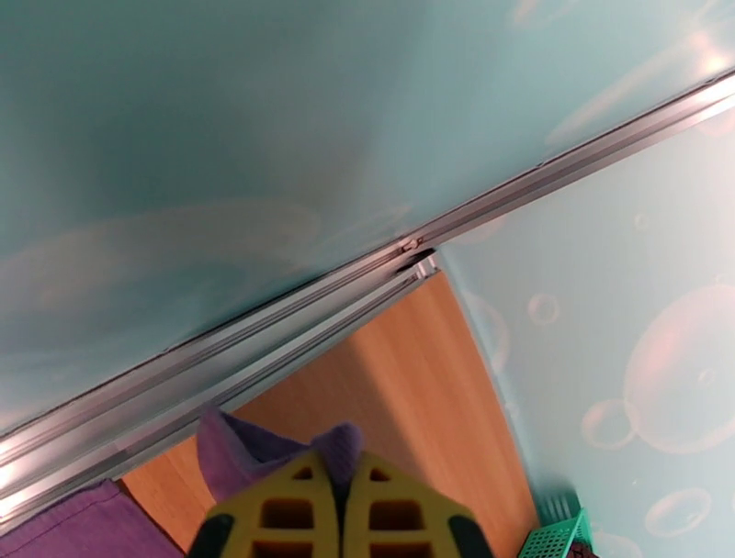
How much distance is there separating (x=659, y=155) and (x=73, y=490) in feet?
2.171

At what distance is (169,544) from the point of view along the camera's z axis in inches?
8.50

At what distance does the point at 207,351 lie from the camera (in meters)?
0.334

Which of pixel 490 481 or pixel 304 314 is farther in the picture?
pixel 490 481

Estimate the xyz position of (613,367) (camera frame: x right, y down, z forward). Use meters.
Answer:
(0.384, 0.123, 0.439)

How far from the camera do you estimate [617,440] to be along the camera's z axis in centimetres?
45.5

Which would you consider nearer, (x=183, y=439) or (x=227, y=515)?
(x=227, y=515)

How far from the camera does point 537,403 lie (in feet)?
1.780

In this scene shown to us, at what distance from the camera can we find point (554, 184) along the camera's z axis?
406 millimetres

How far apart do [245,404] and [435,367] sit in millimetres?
249

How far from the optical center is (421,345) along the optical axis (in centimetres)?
45.4

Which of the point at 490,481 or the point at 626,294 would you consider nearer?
the point at 626,294

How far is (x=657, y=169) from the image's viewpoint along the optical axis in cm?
32.2

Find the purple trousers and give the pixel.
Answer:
(237,452)

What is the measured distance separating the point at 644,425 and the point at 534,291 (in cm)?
29.7

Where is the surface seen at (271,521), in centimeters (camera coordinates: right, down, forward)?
(-1.6, 5.1, 6.9)

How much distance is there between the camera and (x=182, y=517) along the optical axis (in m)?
0.236

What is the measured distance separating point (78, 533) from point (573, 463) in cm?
69.8
